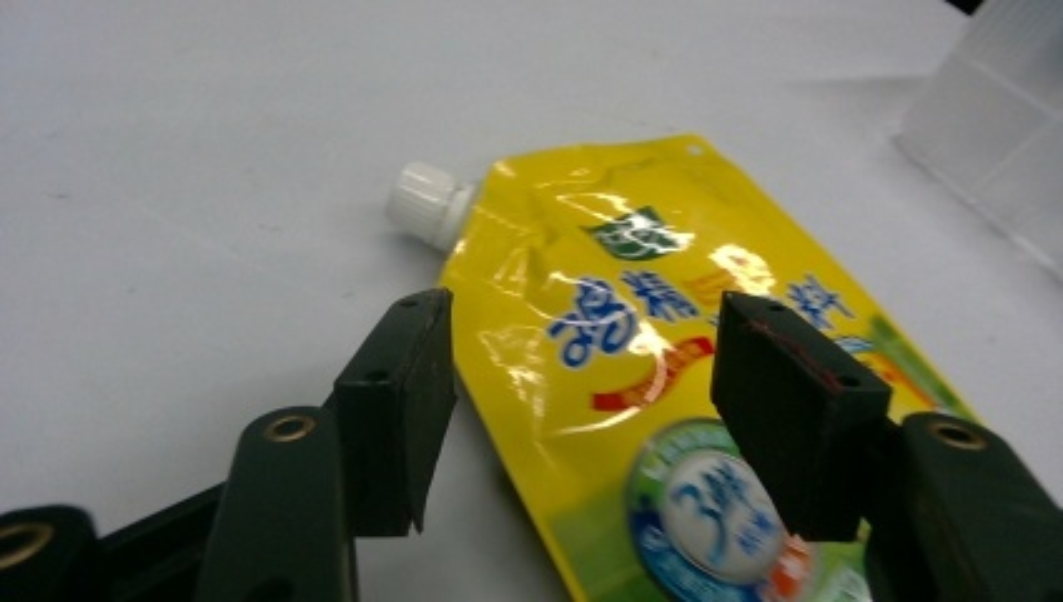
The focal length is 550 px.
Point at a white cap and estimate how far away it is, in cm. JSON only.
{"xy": [429, 204], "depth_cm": 15.5}
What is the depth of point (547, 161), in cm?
18.9
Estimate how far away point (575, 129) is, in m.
0.230
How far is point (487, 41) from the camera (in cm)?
25.6
